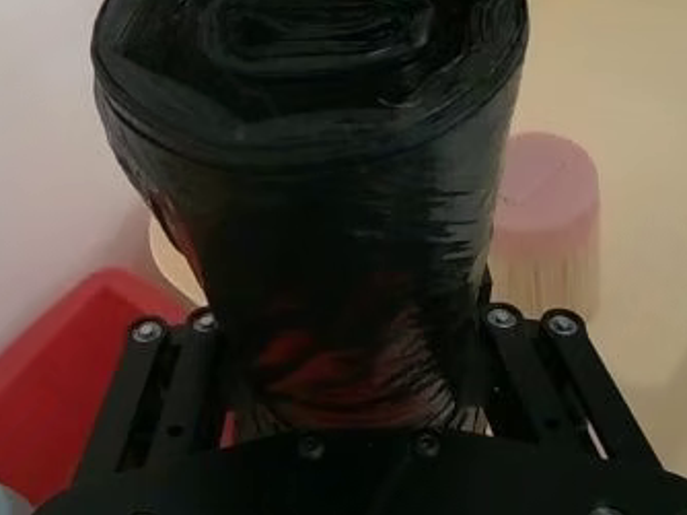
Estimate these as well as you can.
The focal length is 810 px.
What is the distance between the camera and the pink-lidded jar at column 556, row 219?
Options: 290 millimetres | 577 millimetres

290 millimetres

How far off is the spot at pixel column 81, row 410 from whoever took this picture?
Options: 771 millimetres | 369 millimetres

369 millimetres

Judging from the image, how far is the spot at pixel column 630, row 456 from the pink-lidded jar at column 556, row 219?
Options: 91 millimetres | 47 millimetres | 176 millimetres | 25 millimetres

176 millimetres

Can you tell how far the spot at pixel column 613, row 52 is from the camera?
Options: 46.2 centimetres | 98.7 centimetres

46.2 centimetres

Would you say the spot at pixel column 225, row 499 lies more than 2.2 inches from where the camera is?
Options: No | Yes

Yes

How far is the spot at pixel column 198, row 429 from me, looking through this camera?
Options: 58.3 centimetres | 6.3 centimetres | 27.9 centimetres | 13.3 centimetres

13.3 centimetres

